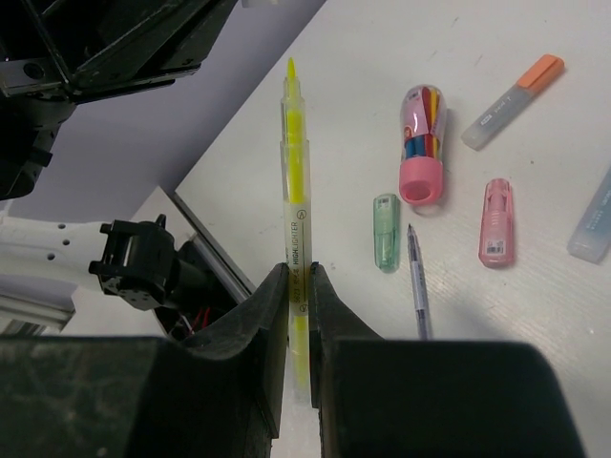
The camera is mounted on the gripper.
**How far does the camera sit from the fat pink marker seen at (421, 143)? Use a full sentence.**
The depth of the fat pink marker seen at (421, 143) is 379 millimetres.

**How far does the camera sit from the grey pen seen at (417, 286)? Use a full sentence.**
The depth of the grey pen seen at (417, 286) is 347 millimetres.

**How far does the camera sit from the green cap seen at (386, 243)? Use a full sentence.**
The depth of the green cap seen at (386, 243) is 382 millimetres.

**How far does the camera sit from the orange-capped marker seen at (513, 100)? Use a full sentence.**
The depth of the orange-capped marker seen at (513, 100) is 372 millimetres.

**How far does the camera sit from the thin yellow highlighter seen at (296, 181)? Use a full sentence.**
The depth of the thin yellow highlighter seen at (296, 181) is 128 millimetres.

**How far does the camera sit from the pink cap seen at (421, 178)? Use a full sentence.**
The depth of the pink cap seen at (421, 178) is 360 millimetres.

